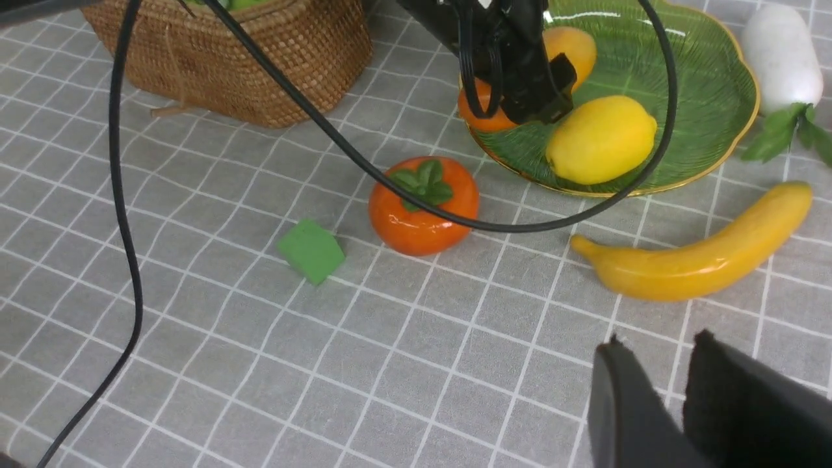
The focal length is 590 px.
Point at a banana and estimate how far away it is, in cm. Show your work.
Position in the image: (702, 253)
Opposite edges: (597, 275), (800, 225)
Apparent size = sqrt((800 - 597)^2 + (275 - 225)^2) = 209 px
Actual size ≈ 15.3 cm
Distance = focal length * actual size / apparent size = 590 * 15.3 / 209 = 43.2 cm
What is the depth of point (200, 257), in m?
0.51
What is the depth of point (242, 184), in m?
0.55
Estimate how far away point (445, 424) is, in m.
0.41
